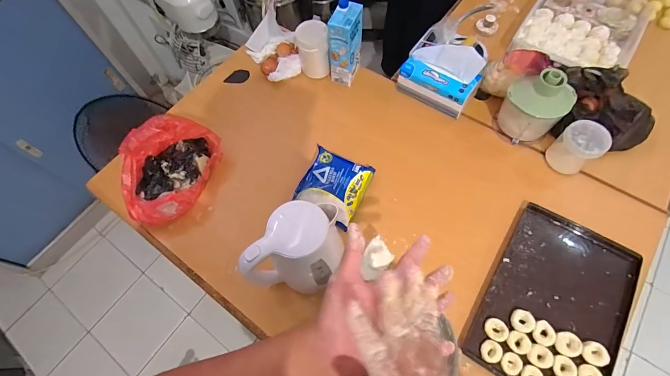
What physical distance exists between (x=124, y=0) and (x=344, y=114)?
1.336 m

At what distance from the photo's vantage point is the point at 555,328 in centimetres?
63.8

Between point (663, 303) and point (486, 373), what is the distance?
133.5cm

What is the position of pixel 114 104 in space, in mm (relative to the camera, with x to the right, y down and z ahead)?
(-897, -338, 1364)

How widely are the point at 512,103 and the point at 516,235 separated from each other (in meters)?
0.296

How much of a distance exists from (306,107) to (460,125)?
0.433 meters

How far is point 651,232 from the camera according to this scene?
701mm

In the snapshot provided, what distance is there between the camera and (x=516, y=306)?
0.663m

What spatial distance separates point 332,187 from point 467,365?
0.439 meters

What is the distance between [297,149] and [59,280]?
4.276 ft

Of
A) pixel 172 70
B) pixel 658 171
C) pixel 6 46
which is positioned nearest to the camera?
pixel 658 171

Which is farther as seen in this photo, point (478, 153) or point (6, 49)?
point (6, 49)

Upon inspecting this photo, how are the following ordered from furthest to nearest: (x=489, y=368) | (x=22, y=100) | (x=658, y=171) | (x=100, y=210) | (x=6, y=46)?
(x=100, y=210), (x=22, y=100), (x=6, y=46), (x=658, y=171), (x=489, y=368)

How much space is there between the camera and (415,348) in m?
0.284

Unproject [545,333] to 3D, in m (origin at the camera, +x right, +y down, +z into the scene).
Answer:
(0.398, 0.276, 0.634)

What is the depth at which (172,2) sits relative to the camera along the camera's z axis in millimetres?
1226

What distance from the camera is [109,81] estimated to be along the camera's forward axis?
138.7 centimetres

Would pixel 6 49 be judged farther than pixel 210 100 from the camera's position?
Yes

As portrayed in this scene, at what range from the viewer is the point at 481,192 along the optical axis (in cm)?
90.2

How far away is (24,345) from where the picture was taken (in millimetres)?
1409

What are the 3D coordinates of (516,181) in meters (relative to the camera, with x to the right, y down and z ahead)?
(0.462, -0.016, 0.851)

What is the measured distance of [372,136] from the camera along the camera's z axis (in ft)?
3.242

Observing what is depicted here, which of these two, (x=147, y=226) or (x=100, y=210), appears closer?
(x=147, y=226)
